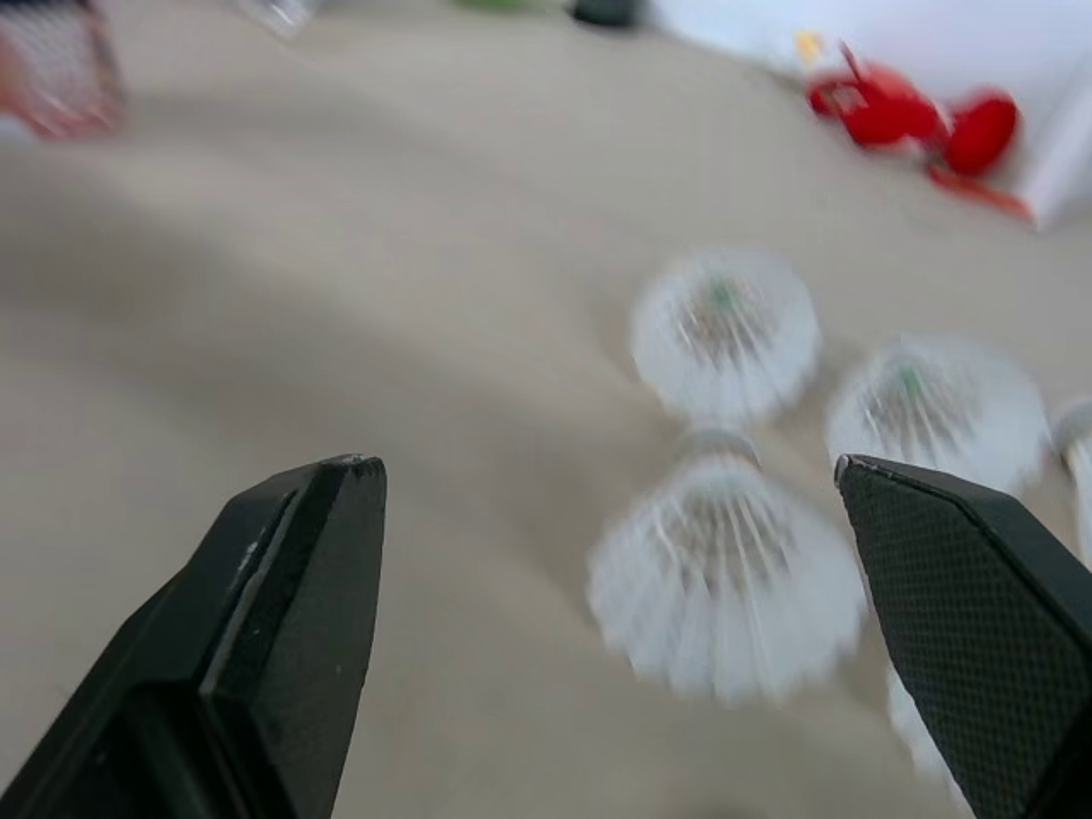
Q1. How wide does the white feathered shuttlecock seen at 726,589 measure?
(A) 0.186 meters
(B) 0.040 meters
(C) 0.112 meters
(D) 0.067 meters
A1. D

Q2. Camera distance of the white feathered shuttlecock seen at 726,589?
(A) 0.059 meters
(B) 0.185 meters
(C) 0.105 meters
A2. B

